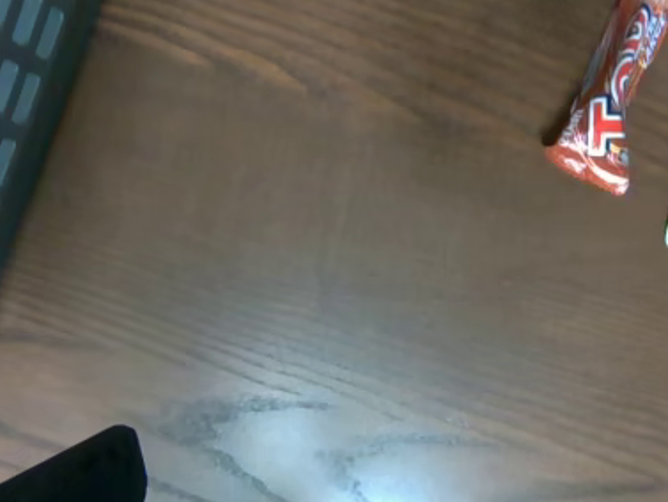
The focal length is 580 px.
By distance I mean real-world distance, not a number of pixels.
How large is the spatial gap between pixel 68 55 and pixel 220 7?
92 mm

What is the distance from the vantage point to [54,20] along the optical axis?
0.325 metres

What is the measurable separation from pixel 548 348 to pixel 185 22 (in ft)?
0.996

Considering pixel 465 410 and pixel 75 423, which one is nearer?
pixel 465 410

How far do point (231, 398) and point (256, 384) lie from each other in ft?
0.058

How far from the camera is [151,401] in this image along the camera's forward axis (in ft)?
1.228

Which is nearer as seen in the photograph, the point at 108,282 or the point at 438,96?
the point at 438,96

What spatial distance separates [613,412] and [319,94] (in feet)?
0.891

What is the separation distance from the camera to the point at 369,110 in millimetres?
359

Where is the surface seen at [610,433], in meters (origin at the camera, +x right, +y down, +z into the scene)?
(0.174, 0.116, 0.341)

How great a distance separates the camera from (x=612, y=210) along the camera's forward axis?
1.117ft

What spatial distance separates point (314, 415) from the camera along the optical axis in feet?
1.189

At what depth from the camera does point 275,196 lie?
36.6cm

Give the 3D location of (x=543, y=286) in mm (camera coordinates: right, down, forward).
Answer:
(131, 22, 346)

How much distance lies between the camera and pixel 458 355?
35.2 cm

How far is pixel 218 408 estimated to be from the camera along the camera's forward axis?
36.9cm

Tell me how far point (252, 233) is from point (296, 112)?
79 millimetres

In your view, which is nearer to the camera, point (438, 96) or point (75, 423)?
point (438, 96)

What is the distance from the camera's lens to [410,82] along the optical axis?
356 mm

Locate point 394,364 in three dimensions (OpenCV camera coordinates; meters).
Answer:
(0.038, 0.071, 0.357)

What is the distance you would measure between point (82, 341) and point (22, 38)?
0.177m
